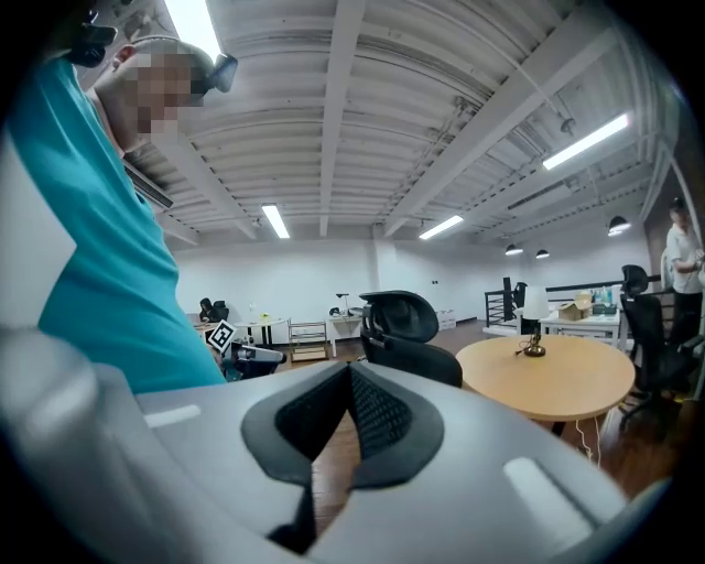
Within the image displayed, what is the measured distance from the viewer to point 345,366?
0.339ft

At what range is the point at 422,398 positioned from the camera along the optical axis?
0.063m

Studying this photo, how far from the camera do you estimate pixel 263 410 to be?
5.3 cm

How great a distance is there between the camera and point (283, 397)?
63 millimetres

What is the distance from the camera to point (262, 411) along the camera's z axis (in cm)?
5.2

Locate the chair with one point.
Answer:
(410, 329)

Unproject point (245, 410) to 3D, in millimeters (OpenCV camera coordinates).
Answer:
(-43, 56, 50)

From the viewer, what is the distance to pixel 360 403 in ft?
0.298

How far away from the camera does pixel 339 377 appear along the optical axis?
0.319 feet

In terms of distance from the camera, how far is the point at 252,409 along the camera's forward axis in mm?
52
